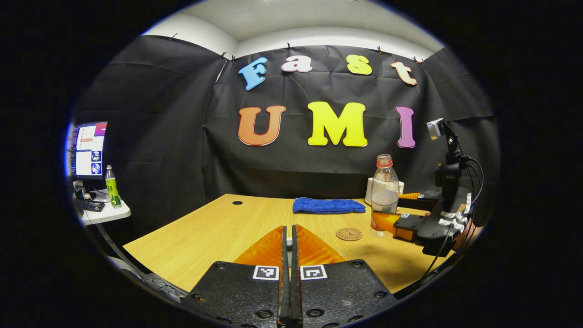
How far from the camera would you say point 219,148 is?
867 mm

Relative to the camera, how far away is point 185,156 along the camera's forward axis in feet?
2.416

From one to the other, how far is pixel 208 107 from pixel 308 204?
100.5cm

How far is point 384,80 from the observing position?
0.683 meters

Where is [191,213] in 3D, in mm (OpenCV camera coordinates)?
(-392, 213, 457)

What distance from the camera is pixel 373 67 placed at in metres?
0.698

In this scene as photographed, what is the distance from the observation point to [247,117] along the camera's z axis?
0.874 m

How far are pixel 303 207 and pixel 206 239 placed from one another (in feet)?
1.429

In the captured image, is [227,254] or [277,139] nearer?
[227,254]

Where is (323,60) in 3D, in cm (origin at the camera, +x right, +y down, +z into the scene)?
(24.8, -90.8, 79.8)

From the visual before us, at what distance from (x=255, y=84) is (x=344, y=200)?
106.3cm

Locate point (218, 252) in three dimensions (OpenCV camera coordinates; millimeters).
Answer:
(-179, 244, 274)

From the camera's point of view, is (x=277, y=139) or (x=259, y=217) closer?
(x=259, y=217)

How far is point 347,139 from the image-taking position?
75.9cm

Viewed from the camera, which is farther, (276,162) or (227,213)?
(276,162)

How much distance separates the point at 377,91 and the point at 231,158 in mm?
1077

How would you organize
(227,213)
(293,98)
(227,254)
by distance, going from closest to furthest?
(227,254) < (227,213) < (293,98)

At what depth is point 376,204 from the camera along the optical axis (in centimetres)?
23.0

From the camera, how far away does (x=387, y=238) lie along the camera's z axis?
33.3 centimetres

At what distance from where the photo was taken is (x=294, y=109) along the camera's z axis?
834 mm

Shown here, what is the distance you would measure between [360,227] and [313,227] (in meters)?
0.179

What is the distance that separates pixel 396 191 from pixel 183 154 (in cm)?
100.4

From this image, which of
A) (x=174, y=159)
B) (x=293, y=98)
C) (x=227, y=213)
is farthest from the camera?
(x=293, y=98)
